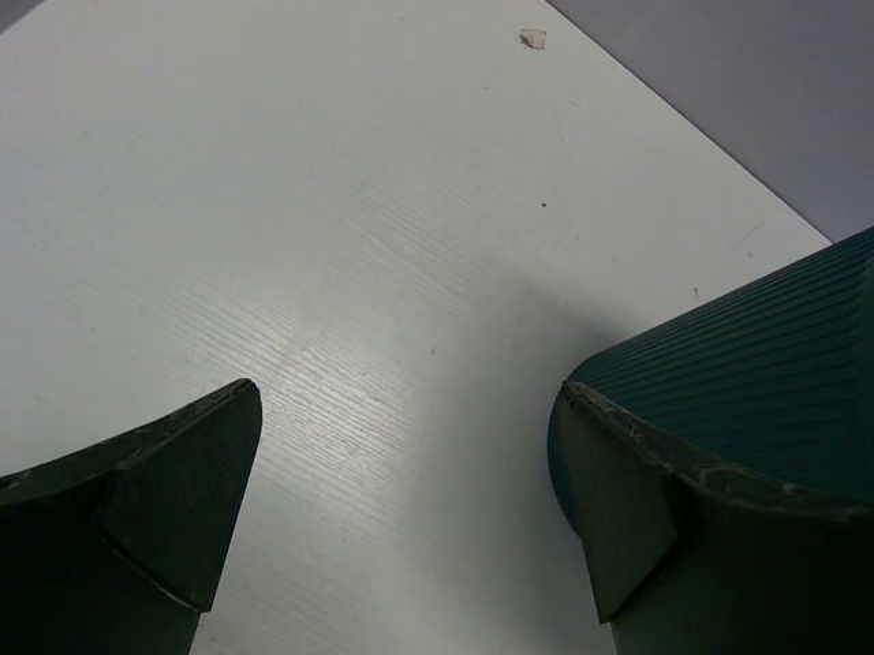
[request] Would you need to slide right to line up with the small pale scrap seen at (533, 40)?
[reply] yes
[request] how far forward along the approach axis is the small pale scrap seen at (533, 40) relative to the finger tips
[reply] 16.4 in forward.
